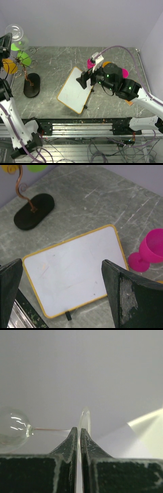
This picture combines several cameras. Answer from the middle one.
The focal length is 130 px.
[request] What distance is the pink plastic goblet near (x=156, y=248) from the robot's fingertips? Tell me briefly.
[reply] The gap is 363 mm.
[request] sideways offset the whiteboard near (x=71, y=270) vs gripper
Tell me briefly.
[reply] Something like 16 mm right.
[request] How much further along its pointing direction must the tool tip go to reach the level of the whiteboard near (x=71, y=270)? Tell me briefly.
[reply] It's 117 mm.
